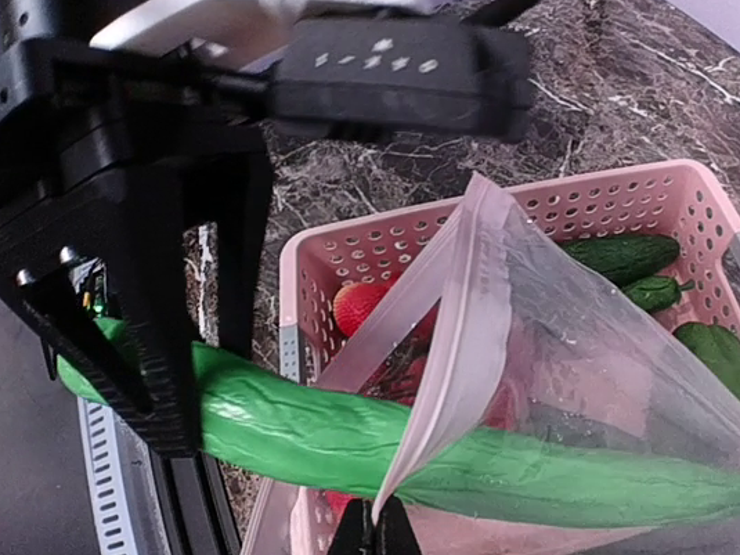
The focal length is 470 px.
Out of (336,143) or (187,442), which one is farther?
(336,143)

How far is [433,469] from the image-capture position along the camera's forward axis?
0.336ft

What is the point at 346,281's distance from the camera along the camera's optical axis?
0.341 m

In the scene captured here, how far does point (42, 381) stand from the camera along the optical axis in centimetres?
38.3

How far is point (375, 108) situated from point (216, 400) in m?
0.083

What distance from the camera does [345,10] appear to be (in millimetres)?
81

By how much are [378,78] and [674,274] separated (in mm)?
330

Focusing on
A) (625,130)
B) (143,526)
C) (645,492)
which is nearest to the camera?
(645,492)

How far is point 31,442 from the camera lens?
351 mm

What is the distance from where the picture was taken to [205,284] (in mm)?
400

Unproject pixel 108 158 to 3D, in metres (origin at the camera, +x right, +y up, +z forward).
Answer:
(-0.051, 0.023, 0.080)

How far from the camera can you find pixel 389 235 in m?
0.305

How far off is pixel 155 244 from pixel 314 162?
1.215ft

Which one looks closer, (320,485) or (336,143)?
(320,485)

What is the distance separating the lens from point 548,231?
0.316 meters

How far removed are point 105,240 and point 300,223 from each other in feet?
1.077

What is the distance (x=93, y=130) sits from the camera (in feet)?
0.257

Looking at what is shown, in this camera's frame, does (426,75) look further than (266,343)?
No

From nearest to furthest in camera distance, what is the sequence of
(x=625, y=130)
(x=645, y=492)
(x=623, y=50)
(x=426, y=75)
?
1. (x=426, y=75)
2. (x=645, y=492)
3. (x=625, y=130)
4. (x=623, y=50)

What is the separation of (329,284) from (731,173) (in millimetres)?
380

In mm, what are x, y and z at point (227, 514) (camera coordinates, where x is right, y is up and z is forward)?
(-100, -165, 294)

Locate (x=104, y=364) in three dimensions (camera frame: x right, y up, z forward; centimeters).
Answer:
(-7.1, -2.3, 11.2)
